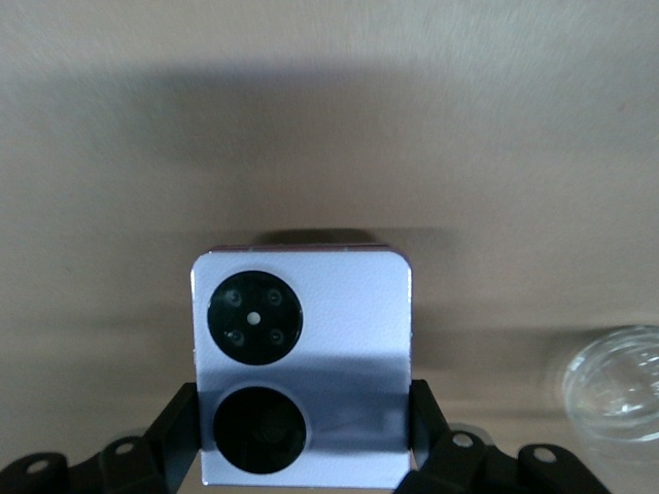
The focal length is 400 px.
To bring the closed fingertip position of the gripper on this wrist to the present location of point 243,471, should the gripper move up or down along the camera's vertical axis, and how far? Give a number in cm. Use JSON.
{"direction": "down", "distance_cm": 1.9}

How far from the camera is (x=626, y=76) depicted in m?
0.135

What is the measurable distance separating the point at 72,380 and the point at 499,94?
239 millimetres

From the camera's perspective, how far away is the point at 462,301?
0.173m

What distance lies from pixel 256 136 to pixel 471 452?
0.408ft

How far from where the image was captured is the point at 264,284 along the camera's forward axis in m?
0.129

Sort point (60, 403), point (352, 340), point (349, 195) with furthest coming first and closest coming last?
point (60, 403) → point (349, 195) → point (352, 340)

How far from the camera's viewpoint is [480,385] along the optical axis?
0.191 m

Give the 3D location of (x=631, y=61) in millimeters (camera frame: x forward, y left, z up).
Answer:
(133, -101, 63)

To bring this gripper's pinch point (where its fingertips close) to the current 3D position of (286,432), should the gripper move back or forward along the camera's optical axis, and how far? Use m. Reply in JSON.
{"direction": "back", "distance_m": 0.030}

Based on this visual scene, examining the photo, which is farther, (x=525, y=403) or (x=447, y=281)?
(x=525, y=403)

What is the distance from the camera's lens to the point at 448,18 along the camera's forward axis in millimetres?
131

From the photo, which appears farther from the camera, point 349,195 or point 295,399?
point 349,195

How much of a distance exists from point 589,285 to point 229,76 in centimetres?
16.7

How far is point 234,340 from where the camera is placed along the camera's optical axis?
13.1 cm

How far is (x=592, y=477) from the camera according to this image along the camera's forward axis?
93mm

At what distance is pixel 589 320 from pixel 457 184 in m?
0.088

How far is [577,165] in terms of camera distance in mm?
147

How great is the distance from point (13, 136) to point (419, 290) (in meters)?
0.175

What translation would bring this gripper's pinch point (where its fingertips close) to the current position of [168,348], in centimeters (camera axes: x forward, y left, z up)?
(2.9, 6.9, 1.1)

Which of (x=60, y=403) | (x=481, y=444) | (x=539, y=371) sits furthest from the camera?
(x=60, y=403)

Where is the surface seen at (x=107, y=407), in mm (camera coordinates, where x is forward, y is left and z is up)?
(211, 120, -85)

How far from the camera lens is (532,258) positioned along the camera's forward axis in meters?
0.163

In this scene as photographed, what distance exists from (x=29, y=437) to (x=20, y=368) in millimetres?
51

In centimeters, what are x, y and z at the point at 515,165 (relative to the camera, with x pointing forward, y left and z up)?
(14.9, -6.9, 3.1)

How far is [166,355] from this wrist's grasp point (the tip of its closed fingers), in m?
0.077

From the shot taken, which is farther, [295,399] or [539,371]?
[539,371]
